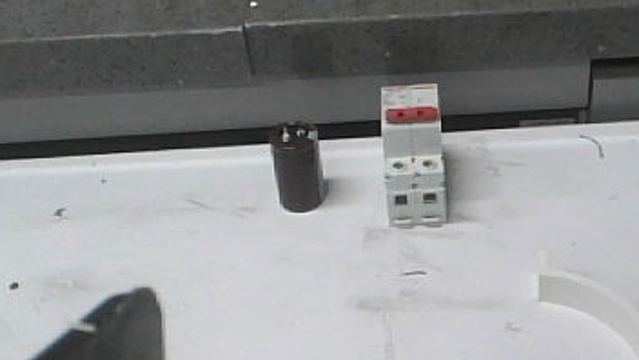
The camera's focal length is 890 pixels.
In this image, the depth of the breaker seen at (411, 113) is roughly 519mm.
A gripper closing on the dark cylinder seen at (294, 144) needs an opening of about 27mm.
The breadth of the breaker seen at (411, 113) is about 36mm.
